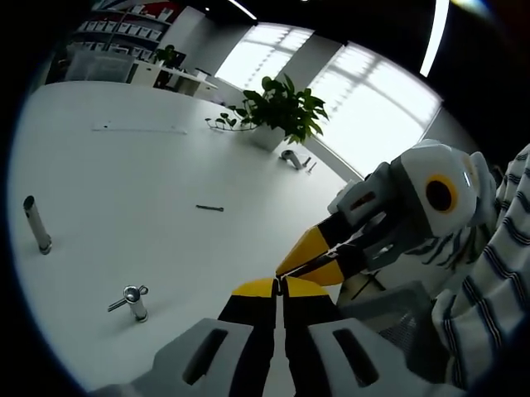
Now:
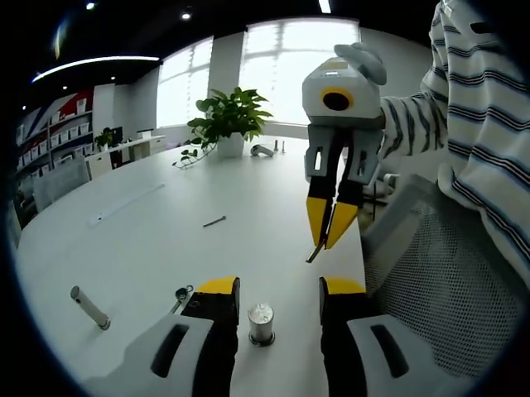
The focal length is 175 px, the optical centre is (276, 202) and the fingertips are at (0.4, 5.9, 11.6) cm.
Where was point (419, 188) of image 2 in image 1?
[416, 299]
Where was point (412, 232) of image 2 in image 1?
[384, 327]
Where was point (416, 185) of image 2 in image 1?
[415, 294]
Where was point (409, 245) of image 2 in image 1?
[375, 333]
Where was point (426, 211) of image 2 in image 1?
[407, 320]
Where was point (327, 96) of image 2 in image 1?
[436, 183]
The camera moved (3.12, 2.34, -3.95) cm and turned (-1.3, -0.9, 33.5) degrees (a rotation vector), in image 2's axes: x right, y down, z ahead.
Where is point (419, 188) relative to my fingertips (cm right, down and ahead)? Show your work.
Match in image 1: (416, 299)
Lens distortion: too large to triangulate
Estimated depth: about 21.6 cm
Right of the camera: about 23.3 cm
Down from the camera: about -2.1 cm
Offset = (right, down, depth) - fingertips = (23.3, -2.1, 21.6) - (0.4, 5.9, 11.6) = (22.9, -8.0, 10.0) cm
If I closed now, would that point be between the fingertips? no
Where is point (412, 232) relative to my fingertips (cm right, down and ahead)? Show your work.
Match in image 1: (384, 327)
Lens distortion: too large to triangulate
Estimated depth: about 20.8 cm
Right of the camera: about 21.0 cm
Down from the camera: about 4.8 cm
Offset = (right, down, depth) - fingertips = (21.0, 4.8, 20.8) - (0.4, 5.9, 11.6) = (20.6, -1.1, 9.2) cm
If I closed now, would that point be between the fingertips? no
